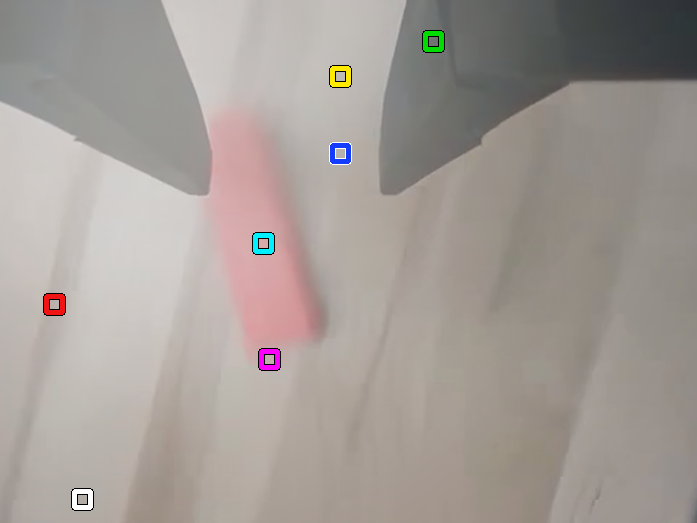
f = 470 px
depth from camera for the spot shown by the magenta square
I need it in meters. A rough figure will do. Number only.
0.16

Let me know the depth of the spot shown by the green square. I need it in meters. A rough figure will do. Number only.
0.06

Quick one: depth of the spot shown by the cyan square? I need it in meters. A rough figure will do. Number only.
0.15

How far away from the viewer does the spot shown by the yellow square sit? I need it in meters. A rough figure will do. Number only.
0.16

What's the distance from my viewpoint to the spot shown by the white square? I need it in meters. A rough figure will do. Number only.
0.17

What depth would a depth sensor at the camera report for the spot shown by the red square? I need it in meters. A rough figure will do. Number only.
0.17

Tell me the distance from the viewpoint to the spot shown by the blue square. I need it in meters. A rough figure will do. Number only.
0.16

